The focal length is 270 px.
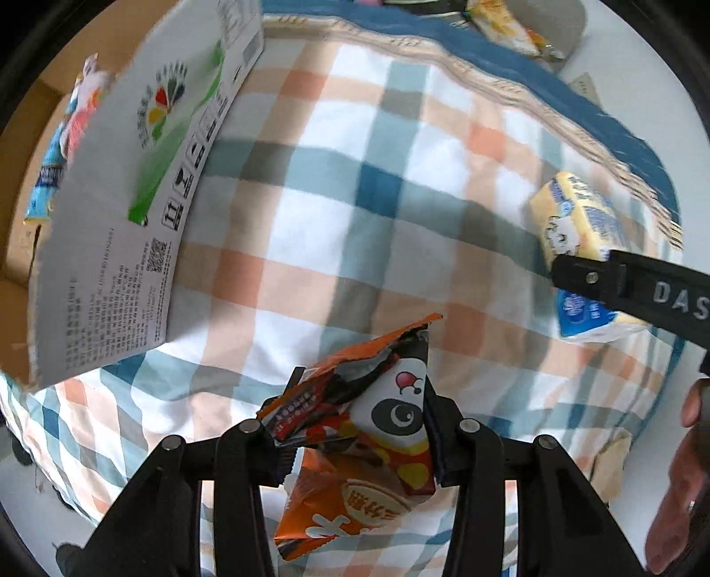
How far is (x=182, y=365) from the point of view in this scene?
13.8 cm

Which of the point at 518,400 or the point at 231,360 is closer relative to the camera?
the point at 231,360

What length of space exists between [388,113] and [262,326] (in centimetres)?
16.1

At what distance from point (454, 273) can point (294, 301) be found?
97 mm

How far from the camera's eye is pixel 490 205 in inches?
6.39

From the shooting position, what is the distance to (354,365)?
3.44 inches

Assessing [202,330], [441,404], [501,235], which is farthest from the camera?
[501,235]

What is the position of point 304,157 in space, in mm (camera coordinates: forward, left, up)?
(147, 33, 88)

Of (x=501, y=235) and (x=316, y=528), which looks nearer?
(x=316, y=528)

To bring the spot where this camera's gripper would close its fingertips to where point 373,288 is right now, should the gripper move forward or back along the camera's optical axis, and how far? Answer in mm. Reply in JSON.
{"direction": "forward", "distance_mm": 24}

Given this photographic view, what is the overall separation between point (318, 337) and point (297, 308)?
21 millimetres

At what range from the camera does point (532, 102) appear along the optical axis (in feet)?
0.539

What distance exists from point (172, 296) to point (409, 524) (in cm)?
24.2

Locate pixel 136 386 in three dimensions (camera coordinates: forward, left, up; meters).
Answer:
(0.131, 0.149, -0.057)

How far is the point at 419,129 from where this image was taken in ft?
0.506

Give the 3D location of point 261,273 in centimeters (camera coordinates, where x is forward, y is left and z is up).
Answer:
(14.7, 5.5, 1.6)

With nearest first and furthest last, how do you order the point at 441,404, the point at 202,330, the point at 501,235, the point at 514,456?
the point at 514,456 < the point at 441,404 < the point at 202,330 < the point at 501,235

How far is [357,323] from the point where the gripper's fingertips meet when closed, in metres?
0.032

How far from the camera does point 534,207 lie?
14.8 cm

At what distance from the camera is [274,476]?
0.206 ft

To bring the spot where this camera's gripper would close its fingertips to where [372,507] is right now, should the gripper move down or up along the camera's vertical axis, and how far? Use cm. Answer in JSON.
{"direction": "down", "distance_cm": 2.8}

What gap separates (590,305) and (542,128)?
0.172 m

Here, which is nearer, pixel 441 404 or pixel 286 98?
pixel 441 404

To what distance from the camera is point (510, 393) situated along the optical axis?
0.167m

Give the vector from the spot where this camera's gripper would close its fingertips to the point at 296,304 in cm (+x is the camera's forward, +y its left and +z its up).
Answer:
(1.9, 3.4, 3.3)

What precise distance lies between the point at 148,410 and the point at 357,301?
0.534 feet

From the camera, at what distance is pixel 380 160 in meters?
0.153
